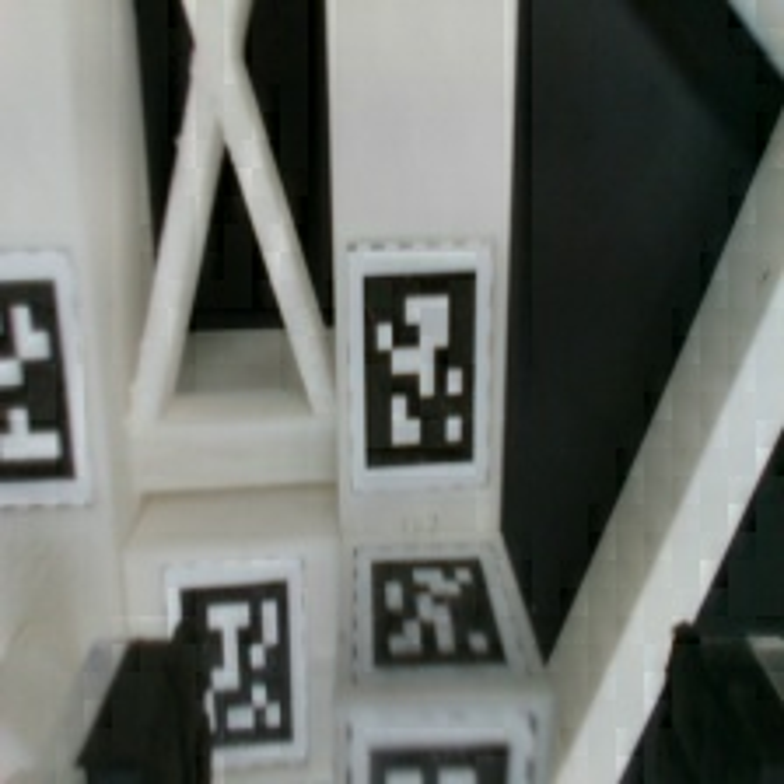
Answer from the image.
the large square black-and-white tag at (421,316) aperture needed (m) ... 0.024
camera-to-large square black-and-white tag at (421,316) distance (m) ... 0.097
